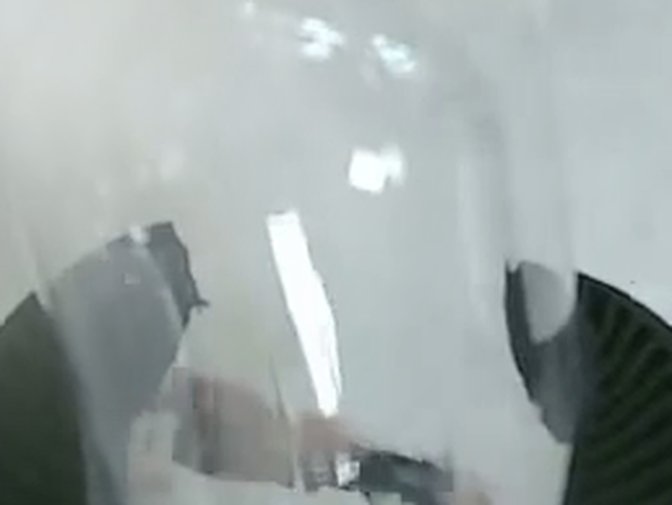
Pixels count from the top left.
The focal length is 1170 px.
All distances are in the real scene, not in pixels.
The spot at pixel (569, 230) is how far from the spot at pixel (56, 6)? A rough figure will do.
0.10 m

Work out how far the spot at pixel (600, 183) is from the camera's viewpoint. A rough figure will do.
0.20 m

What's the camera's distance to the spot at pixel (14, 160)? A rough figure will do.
0.21 m

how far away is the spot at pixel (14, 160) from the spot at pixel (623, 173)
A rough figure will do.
0.11 m

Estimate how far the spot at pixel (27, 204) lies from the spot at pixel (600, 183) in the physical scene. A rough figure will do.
0.10 m

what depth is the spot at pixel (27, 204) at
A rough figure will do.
0.21 m

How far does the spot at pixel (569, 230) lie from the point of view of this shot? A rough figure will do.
0.21 m

